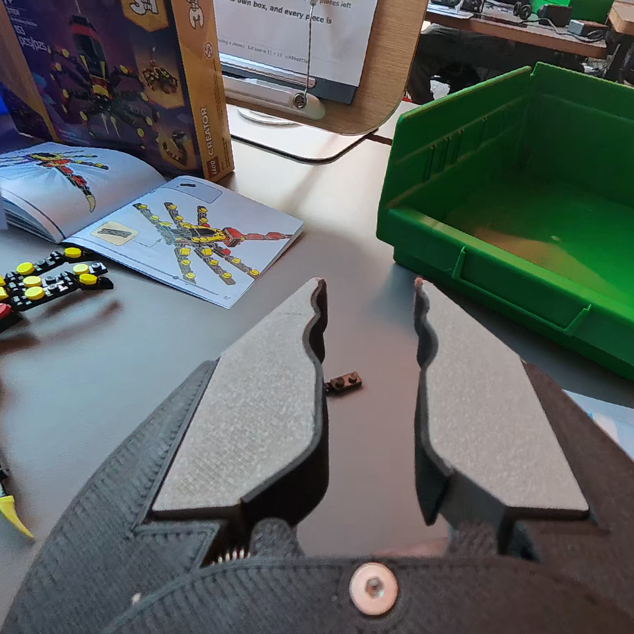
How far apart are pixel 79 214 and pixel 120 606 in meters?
0.306

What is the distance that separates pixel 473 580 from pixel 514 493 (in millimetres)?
19

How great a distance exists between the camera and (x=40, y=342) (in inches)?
9.21

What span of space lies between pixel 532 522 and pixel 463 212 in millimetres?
337

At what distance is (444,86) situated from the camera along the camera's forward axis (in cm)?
221.2

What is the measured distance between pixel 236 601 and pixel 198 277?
0.240 metres

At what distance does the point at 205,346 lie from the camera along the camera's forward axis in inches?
9.18

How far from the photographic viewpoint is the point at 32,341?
0.770 feet

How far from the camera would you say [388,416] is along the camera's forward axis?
0.660 feet

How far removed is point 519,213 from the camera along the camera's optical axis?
357 mm

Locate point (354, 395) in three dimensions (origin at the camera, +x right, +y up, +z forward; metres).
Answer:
(0.023, -0.043, 0.210)

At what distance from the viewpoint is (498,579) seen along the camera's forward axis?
1.87 inches

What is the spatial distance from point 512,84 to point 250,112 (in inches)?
11.57

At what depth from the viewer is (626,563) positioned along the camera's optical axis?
50 millimetres

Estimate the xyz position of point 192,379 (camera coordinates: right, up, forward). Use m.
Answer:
(-0.027, -0.014, 0.093)

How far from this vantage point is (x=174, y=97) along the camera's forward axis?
1.028 feet

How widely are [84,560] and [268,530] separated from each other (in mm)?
26

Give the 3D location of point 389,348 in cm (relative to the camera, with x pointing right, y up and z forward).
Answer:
(4.6, -2.0, 23.4)
